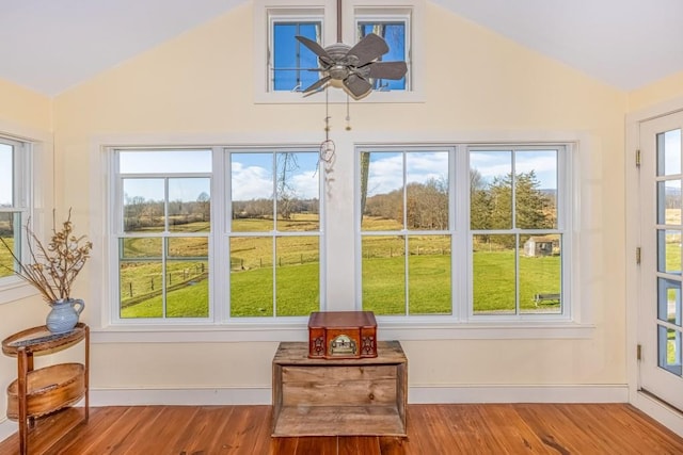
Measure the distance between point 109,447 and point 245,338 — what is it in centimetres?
106

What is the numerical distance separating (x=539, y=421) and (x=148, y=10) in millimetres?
3972

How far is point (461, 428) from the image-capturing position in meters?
2.50

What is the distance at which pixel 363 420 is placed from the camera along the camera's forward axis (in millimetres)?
2473

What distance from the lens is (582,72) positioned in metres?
2.82

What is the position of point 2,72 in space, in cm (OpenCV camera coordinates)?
(-224, -102, 239)

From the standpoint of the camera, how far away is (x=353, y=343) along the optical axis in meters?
2.43

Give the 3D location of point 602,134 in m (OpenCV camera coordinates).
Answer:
(2.04, -0.73, 2.83)

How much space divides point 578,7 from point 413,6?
1.13 meters

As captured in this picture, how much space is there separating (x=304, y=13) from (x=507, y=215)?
2332 mm

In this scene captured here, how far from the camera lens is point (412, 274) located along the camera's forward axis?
9.72 feet

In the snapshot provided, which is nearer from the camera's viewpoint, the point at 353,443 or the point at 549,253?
the point at 353,443

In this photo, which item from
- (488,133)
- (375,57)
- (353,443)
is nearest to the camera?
(375,57)

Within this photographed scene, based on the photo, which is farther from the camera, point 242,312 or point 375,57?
point 242,312

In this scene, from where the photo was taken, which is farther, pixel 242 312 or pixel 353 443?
pixel 242 312

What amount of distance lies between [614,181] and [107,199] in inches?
158

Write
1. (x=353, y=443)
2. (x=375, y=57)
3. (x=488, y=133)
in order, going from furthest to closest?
1. (x=488, y=133)
2. (x=353, y=443)
3. (x=375, y=57)

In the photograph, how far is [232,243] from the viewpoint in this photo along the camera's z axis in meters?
2.96

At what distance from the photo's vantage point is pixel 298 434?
2355 millimetres

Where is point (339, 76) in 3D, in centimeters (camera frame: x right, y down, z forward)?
(-1, -81, 193)

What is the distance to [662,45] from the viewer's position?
2.30 meters

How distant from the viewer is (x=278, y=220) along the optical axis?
9.75 ft

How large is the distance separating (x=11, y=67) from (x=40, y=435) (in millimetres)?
2472
